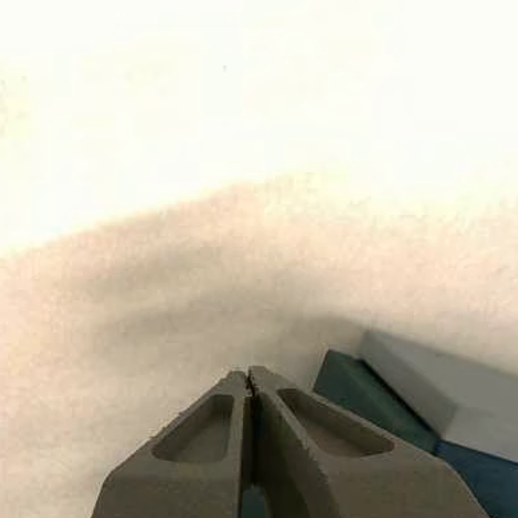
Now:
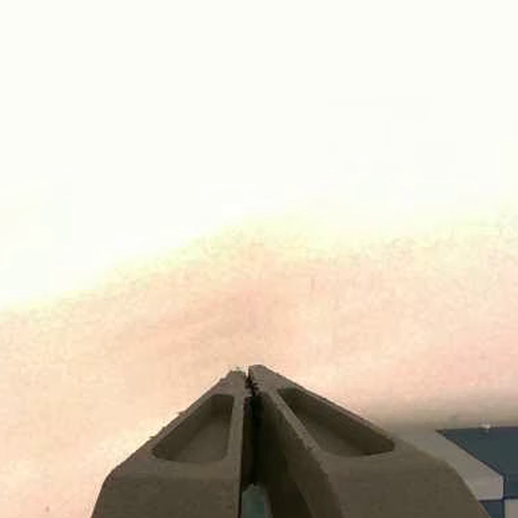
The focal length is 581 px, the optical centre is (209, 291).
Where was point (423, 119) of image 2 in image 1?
out of view
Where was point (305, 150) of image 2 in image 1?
[384, 121]
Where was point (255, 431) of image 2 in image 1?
on the gripper
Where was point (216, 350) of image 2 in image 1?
hidden
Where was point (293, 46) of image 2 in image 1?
out of view
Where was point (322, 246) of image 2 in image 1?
[394, 269]
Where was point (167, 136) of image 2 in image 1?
[174, 85]
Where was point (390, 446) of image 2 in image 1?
on the gripper
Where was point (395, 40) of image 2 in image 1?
out of view
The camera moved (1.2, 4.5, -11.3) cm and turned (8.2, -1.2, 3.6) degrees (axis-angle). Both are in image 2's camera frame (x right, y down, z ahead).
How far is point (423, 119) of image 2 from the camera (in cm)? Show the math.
In image 1: out of view, so can't triangulate
Depth ~ 33.8 cm
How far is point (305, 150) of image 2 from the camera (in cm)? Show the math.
In image 1: (384, 121)
Lens distortion: small
With the camera's turn undone = (384, 121) rotated by (-8.2, 1.2, -3.6) degrees = (383, 197)
Disparity in x = 383 - 305 = 78 px
Pixels from centre = 383 - 209 = 174 px
Depth = (focal length * move right - pixels from centre * move ahead) / disparity = (581 * 1.2 - 174 * (-11.3)) / 78 = (697.2 - (-1966.2)) / 78 = 2663.4 / 78 = 34.1 cm
